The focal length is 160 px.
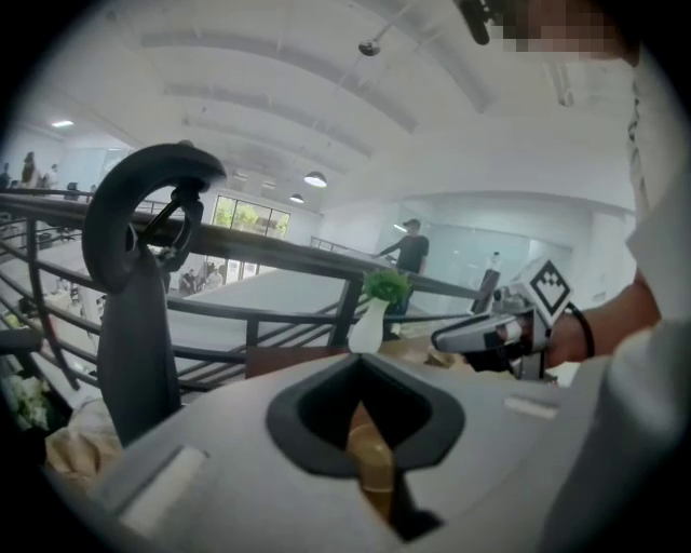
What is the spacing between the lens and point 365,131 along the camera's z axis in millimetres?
3132

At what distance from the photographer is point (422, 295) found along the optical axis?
4.38 metres

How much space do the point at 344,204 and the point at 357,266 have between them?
15.863 ft

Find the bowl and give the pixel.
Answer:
(373, 460)

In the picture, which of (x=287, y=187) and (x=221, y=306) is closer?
(x=221, y=306)

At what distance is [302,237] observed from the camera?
6.78 m

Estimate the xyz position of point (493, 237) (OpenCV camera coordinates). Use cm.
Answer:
(314.3, -80.6, 300.4)

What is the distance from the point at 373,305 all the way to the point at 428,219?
15.245 feet

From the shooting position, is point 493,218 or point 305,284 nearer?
point 305,284

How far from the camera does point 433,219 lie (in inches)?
173.30

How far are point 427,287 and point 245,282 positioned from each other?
1.97m

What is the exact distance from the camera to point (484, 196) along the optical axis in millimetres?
1653

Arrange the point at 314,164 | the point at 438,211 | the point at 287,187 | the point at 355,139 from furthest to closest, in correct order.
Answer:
1. the point at 287,187
2. the point at 314,164
3. the point at 438,211
4. the point at 355,139

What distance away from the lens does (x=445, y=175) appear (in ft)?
6.67

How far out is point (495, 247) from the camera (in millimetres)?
2965

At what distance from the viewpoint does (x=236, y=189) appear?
5.05 m

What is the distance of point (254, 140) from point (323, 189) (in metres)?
3.37

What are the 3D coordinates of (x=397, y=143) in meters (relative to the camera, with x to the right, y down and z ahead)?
(0.981, -2.997, 3.125)
